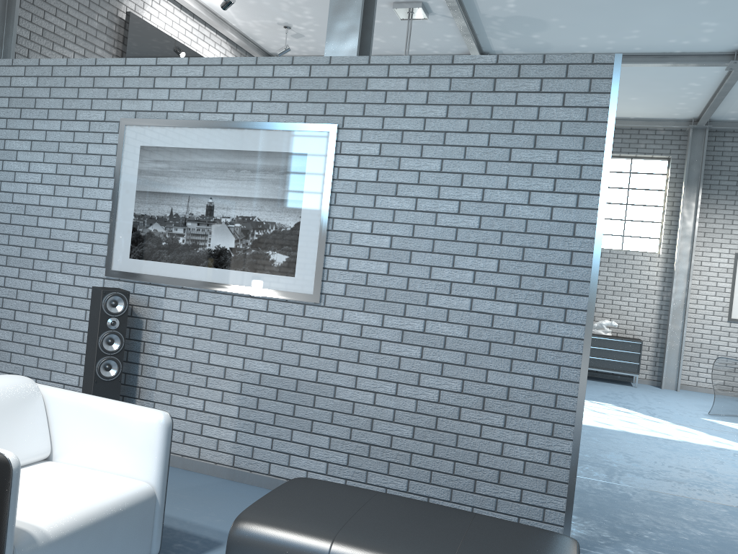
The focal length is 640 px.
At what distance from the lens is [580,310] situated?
317cm

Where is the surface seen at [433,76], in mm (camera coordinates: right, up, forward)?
(347, 1079, 3435)

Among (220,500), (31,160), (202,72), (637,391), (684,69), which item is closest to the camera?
(220,500)

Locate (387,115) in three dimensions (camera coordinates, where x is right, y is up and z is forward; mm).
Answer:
(101, 889, 3513)

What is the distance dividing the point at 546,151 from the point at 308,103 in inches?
53.9

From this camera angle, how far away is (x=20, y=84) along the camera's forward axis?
4.35m

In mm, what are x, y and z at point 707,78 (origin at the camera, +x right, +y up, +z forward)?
(4055, 2371, 7659)

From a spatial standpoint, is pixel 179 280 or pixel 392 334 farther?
pixel 179 280

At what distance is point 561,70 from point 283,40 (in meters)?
5.39

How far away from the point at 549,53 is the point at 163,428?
21.2 feet

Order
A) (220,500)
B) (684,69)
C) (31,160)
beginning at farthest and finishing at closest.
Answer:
(684,69) > (31,160) > (220,500)

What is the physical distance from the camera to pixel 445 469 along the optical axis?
3371mm

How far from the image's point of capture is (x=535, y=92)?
128 inches

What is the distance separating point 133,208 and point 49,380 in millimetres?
1299

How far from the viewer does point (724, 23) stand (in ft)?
20.0

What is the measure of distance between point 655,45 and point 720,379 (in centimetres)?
400

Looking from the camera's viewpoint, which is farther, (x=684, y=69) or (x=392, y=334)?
(x=684, y=69)

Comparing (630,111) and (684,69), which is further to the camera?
(630,111)

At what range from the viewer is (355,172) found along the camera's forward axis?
357 centimetres

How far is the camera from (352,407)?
11.6ft

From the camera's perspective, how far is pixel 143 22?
6202 millimetres

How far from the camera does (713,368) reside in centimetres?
771

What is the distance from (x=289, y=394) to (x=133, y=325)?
45.0 inches
